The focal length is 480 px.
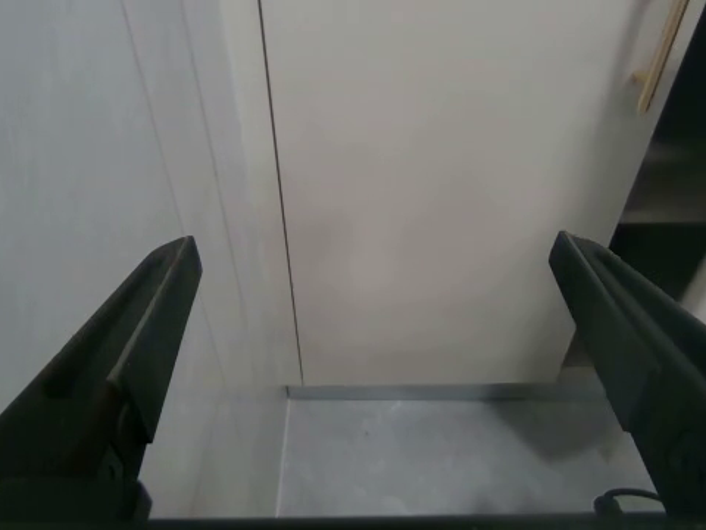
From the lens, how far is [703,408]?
0.248 ft

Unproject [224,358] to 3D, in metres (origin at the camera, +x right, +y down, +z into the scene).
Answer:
(-0.119, 0.086, 0.439)

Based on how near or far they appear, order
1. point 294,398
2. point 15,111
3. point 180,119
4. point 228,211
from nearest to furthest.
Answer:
point 15,111 → point 180,119 → point 228,211 → point 294,398

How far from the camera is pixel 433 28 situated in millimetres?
454

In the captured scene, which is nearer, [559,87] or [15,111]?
[15,111]

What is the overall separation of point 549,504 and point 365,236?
0.499m

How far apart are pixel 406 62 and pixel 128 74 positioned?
29.3 centimetres

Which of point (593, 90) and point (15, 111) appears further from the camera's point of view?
point (593, 90)

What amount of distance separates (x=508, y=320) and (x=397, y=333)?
159 mm

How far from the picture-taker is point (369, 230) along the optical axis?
0.590m

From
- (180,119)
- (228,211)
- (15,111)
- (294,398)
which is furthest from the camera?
(294,398)

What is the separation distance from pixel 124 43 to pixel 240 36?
229mm

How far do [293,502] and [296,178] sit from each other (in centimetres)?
47.3

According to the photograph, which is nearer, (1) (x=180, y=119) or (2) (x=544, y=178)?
(1) (x=180, y=119)

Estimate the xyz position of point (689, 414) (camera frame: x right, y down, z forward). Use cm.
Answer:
(5.5, 2.4, 7.9)

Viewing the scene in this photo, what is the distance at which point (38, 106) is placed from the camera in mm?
184

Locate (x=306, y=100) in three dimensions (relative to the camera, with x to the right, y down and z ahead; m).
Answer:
(-0.048, -0.167, 0.492)

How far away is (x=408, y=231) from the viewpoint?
59.3 cm

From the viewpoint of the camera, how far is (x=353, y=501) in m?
0.704

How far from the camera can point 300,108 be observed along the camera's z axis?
496mm

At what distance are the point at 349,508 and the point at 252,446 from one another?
24.7cm

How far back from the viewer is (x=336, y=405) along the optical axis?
0.815 metres

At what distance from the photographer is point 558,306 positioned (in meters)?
0.682
